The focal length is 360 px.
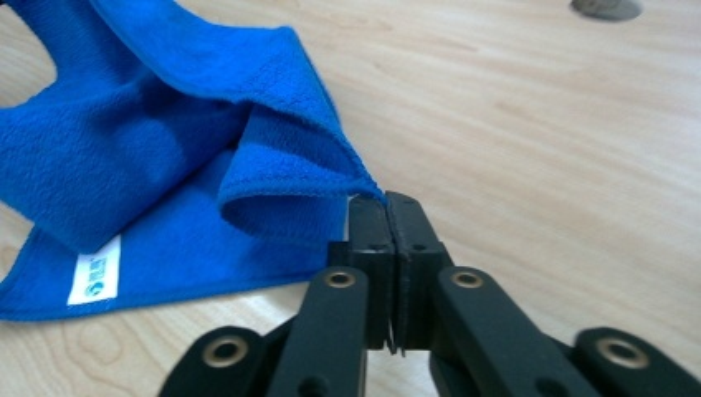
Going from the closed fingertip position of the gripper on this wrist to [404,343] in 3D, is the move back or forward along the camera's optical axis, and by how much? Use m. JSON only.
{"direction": "back", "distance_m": 0.032}

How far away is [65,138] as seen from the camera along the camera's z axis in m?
0.159

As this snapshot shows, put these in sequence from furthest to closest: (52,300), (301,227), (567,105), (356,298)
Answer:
(567,105) > (52,300) > (301,227) > (356,298)

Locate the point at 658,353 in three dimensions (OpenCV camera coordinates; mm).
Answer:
(46, 23, 53)

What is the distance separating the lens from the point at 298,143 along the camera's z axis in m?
0.118

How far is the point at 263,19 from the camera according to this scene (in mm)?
323

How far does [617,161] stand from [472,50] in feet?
0.416

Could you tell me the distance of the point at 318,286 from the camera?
0.068m

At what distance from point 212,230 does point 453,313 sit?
0.481 ft

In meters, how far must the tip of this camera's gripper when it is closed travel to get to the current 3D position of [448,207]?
0.078

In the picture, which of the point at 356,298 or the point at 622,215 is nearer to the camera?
the point at 356,298

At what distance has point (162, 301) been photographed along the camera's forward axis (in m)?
0.160

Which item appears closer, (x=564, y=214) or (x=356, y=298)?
(x=356, y=298)

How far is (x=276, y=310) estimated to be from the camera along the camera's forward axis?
15.3 centimetres

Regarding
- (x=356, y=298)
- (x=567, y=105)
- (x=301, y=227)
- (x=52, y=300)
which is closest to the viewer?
(x=356, y=298)

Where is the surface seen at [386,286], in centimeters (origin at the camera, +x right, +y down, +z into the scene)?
(0.8, 2.0, 8.0)

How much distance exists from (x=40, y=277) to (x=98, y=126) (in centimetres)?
7.8

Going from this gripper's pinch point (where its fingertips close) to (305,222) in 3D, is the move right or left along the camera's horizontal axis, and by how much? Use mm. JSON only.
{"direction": "left", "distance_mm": 26}

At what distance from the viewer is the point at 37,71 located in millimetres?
299

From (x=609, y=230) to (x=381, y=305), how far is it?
0.457ft

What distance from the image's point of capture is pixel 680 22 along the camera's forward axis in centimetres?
26.1

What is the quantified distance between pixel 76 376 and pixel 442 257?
0.157 m

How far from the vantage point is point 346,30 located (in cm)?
29.6

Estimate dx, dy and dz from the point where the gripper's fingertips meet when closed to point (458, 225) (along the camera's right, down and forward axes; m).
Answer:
(0.043, 0.007, 0.059)

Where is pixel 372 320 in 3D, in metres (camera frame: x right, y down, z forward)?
(0.005, 0.027, 0.080)

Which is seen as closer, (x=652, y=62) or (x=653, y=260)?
(x=653, y=260)

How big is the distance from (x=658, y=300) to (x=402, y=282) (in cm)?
13.0
